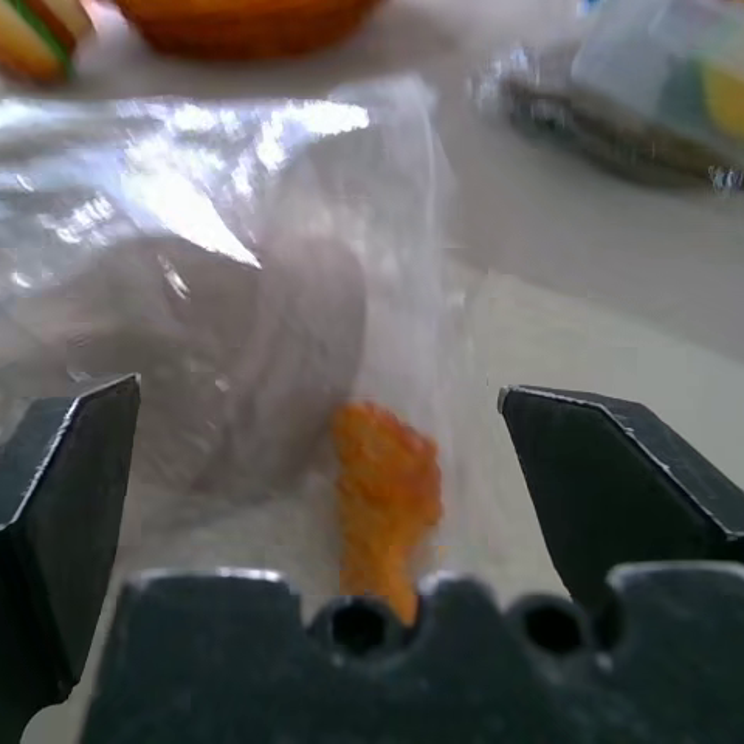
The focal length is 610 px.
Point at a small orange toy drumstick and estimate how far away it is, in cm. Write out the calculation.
Position in the image: (371, 538)
Edges: (340, 514), (441, 510)
Size in the image = sqrt((441 - 340)**2 + (514 - 510)**2) = 101 px
True size ~ 2.5 cm
Depth = focal length * true size / size in the image = 610 * 2.5 / 101 = 15.1 cm
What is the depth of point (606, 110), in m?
0.253
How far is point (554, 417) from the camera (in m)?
0.087
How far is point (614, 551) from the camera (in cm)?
7.2
